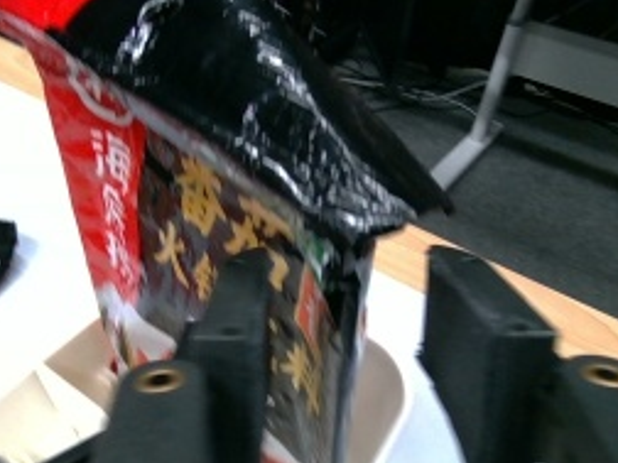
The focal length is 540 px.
Comparing the point at x=167, y=18 and the white bin located at x=378, y=415, the more distant object is the white bin located at x=378, y=415.
A string stretched from the point at x=599, y=192 to the white bin located at x=378, y=415 would measure 1.63 m.
Between the point at x=579, y=148 and the point at x=91, y=214, the one lying at greater depth is the point at x=579, y=148.
The distance between the lens and the point at x=599, y=192 is 1.58 m.
